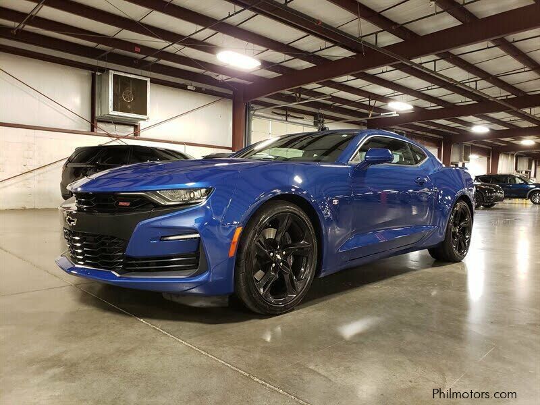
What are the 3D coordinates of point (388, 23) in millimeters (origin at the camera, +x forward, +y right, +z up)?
(8852, 2723, 4103)

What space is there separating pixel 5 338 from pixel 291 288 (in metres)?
1.47

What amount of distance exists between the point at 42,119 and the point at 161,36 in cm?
404

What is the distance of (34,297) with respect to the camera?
2.49m

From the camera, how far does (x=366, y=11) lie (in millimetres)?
8234

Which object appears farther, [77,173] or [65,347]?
[77,173]

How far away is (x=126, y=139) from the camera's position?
12.0 meters

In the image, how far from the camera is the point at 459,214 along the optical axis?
155 inches

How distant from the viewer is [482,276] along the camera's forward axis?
333cm

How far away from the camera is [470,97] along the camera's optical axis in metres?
15.4

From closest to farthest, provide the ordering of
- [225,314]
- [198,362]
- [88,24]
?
[198,362] → [225,314] → [88,24]

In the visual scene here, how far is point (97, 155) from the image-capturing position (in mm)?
6812

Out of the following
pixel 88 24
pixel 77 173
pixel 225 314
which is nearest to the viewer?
pixel 225 314

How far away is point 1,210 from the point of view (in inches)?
379

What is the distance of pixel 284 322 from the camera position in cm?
212

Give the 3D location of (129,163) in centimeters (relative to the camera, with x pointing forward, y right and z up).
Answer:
(679, -248, 70)

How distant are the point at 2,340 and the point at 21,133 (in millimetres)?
10012

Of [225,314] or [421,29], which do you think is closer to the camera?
[225,314]

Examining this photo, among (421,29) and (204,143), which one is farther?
(204,143)

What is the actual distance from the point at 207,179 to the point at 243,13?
299 inches

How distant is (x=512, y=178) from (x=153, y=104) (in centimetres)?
1651

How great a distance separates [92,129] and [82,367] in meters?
11.0

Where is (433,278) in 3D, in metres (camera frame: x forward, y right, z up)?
(3.23, 1.37, -0.64)
